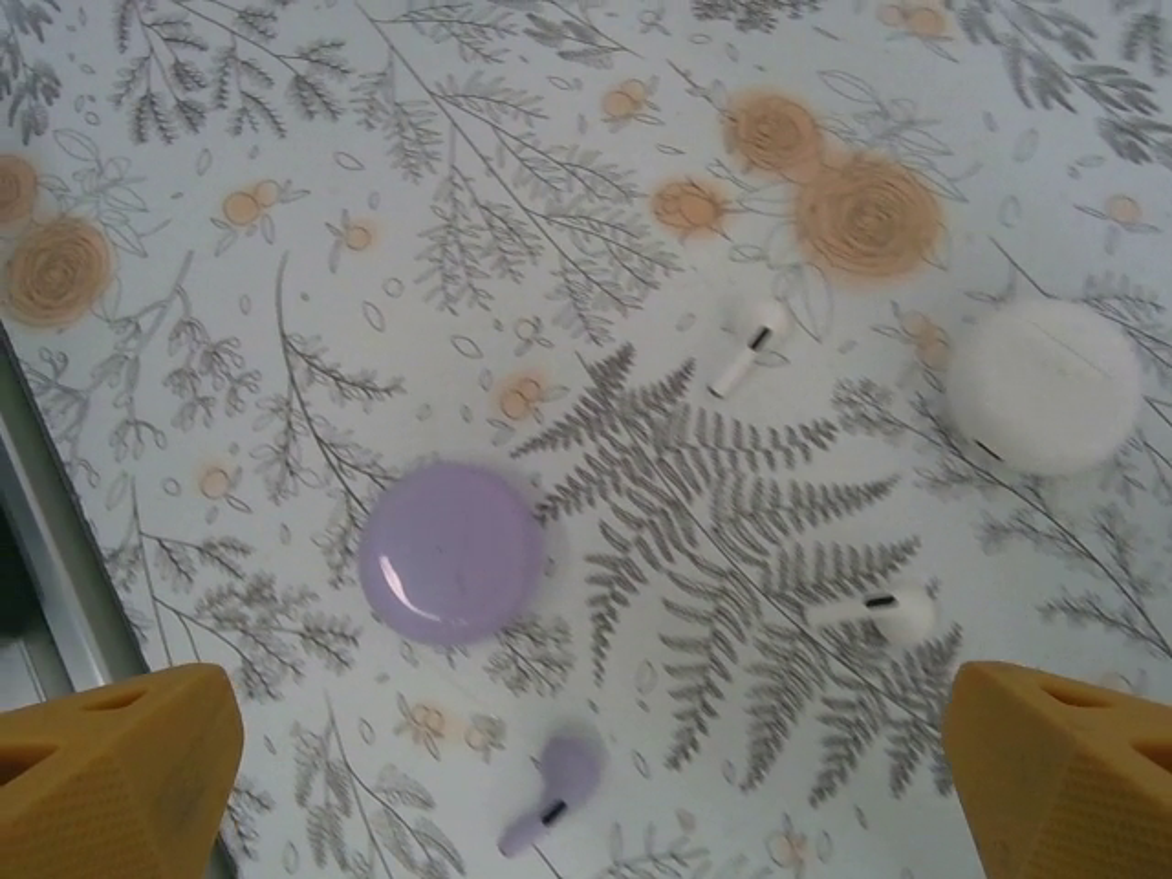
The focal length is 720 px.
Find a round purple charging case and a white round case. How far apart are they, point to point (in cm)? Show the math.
Round purple charging case: at (451, 552), depth ≈ 19.2 cm
White round case: at (1044, 387), depth ≈ 19.0 cm
Gap in the image plane ≈ 16.4 cm
Depth gap = 19.2 - 19.0 = 0.2 cm
Straight-line distance = sqrt(gap in the image plane^2 + depth gap^2) = sqrt(16.4^2 + 0.2^2) = 16.4 cm
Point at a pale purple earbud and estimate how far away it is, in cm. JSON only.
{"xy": [559, 792], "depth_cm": 19.1}
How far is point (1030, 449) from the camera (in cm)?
18.9
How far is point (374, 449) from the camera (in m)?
0.218
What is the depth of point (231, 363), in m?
0.228
